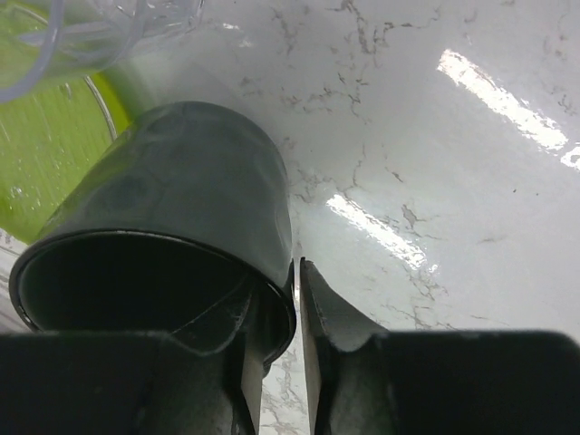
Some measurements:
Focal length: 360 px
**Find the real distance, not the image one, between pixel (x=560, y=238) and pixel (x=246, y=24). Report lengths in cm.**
17.2cm

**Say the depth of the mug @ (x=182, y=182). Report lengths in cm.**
11.6cm

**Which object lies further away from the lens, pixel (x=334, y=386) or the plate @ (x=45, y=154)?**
The plate @ (x=45, y=154)

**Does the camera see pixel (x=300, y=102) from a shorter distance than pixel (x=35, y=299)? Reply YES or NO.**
NO

